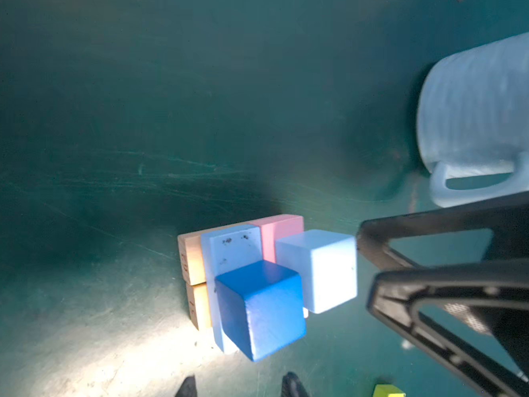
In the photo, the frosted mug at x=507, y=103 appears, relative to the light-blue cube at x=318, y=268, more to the right.
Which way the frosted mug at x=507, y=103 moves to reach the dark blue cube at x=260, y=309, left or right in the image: left.
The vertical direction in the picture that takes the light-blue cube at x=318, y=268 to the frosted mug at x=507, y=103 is up.
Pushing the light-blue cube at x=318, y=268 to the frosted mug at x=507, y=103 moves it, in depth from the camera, farther
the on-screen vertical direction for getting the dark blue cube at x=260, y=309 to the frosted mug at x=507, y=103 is up
